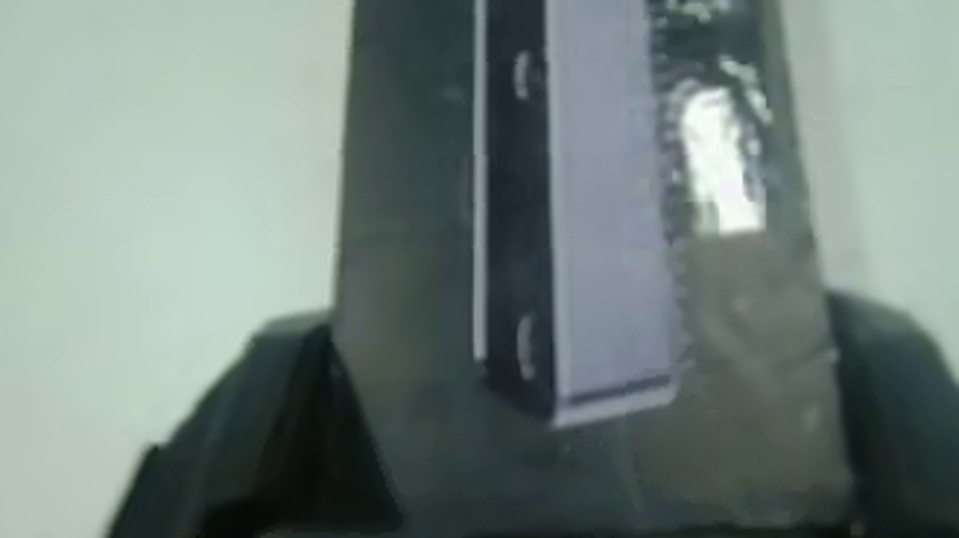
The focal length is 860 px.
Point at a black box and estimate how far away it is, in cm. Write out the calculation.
Position in the image: (583, 337)
Opposite edges: (345, 179), (794, 137)
Span in the image = sqrt((794 - 345)**2 + (179 - 137)**2) = 451 px
Physical span ~ 5.3 cm
Depth = focal length * physical span / span in the image = 860 * 5.3 / 451 = 10.1 cm
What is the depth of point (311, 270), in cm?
14.5
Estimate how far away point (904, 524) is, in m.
0.07
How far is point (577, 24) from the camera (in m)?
0.11
